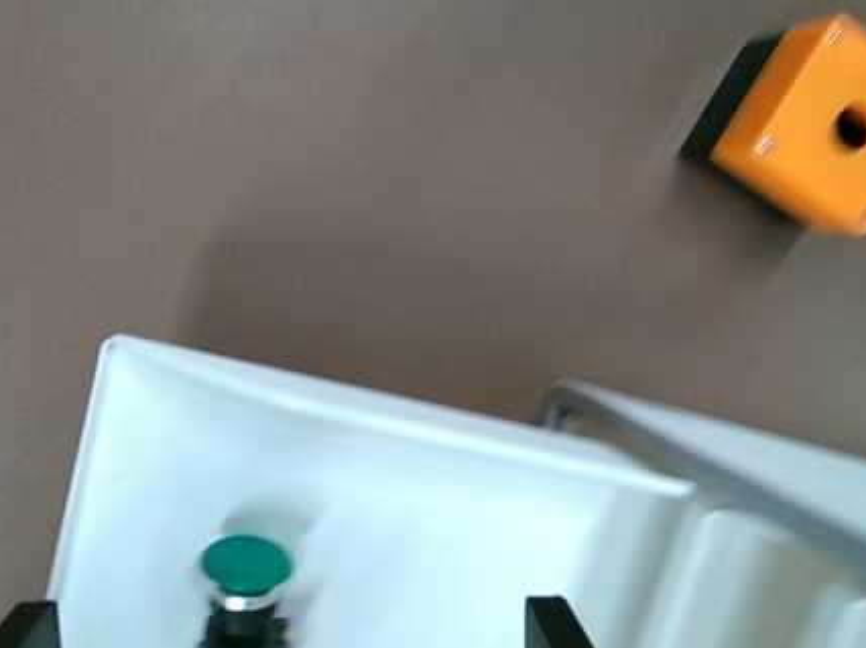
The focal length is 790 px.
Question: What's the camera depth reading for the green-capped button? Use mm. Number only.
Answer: 327

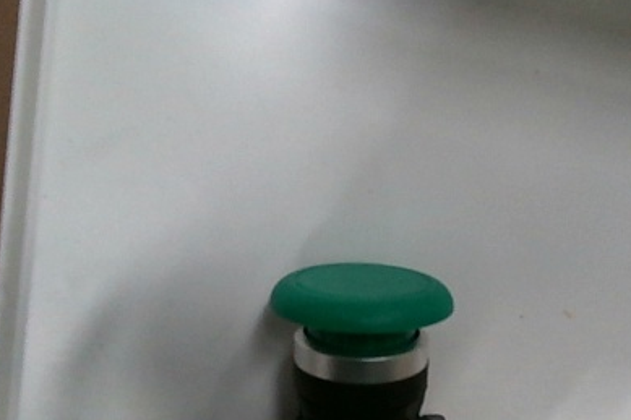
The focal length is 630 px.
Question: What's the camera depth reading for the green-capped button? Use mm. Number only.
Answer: 124

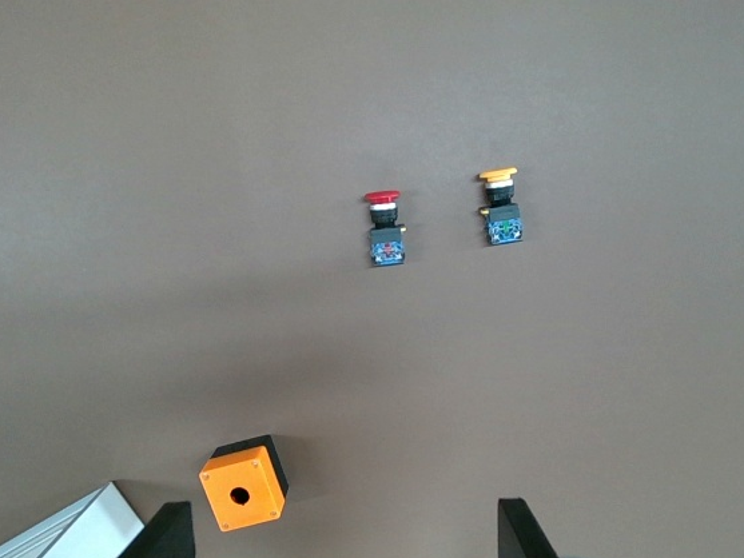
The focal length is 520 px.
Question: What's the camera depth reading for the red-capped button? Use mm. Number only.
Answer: 536

